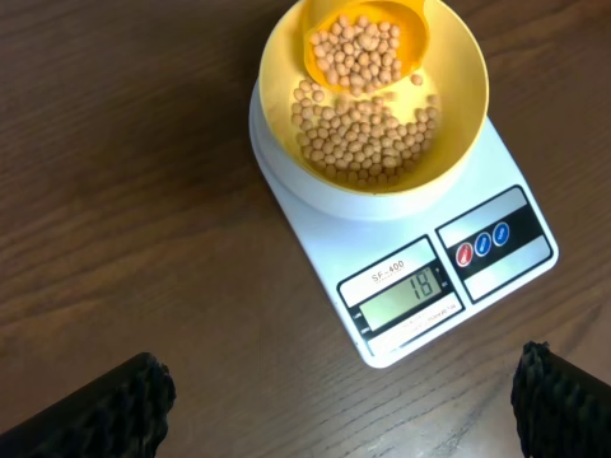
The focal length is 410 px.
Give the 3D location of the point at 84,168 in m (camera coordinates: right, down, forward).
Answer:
(-0.147, -0.040, 0.290)

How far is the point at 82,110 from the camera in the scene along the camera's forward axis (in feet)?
0.971

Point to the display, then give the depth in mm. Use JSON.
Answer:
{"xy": [406, 295], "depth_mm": 258}

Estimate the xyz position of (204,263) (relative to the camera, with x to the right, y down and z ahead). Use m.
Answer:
(-0.066, 0.023, 0.280)

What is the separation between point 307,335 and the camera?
272 mm

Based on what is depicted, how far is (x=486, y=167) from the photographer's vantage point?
10.44 inches

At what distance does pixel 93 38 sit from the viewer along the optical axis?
304mm

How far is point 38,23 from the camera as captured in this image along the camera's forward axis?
306mm

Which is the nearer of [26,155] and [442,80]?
[442,80]

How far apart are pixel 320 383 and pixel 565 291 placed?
18.3 centimetres

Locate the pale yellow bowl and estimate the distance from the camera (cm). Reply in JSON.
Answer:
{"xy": [275, 88], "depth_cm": 22.5}

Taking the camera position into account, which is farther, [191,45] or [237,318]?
[191,45]

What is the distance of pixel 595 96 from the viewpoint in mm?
296

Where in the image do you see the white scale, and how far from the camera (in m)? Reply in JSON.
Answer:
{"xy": [519, 242], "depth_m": 0.262}

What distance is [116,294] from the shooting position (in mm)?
277

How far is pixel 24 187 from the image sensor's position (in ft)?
0.946

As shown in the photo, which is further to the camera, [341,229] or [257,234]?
[257,234]

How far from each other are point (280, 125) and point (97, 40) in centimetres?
16.7

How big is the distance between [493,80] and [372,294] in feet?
0.611

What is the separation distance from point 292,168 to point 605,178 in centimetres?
24.1
